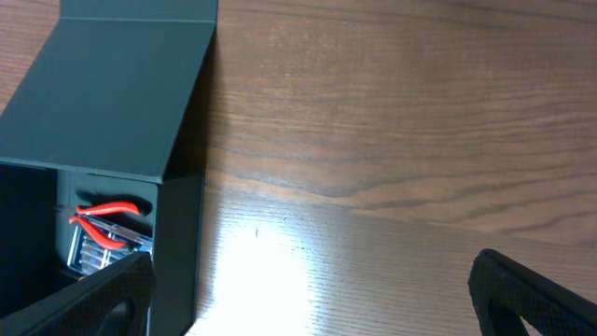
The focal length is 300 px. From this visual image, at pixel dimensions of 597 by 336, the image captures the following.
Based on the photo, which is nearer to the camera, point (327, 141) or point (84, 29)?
point (327, 141)

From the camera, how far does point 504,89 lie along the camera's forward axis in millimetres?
278

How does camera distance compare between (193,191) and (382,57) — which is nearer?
(382,57)

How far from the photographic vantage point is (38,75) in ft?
1.072

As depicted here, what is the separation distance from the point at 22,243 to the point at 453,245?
1.533ft

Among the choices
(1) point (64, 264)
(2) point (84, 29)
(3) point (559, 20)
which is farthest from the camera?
(1) point (64, 264)

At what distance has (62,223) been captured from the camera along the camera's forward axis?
37.5 centimetres

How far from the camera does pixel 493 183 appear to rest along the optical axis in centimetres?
28.5

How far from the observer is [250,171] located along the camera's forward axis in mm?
329

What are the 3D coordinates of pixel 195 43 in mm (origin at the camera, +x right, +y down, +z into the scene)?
(-106, -131, 319)

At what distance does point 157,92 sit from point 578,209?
1.353 ft

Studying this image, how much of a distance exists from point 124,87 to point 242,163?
14.2 cm

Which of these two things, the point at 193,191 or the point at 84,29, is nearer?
the point at 193,191

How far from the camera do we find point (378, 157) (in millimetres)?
303

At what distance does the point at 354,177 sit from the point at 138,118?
220mm

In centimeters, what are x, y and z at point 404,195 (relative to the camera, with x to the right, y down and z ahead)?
(10.8, 2.9, 30.1)

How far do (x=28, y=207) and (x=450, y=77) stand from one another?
1.554 ft

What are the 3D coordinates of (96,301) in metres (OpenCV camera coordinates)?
(-0.041, 0.028, 0.062)

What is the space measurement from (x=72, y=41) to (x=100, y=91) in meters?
0.092

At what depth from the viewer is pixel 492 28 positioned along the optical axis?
27.6 centimetres

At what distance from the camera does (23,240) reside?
1.119 feet

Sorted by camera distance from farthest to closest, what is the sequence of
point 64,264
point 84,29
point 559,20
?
point 64,264, point 84,29, point 559,20

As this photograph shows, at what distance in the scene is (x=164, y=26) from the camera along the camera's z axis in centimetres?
33.4
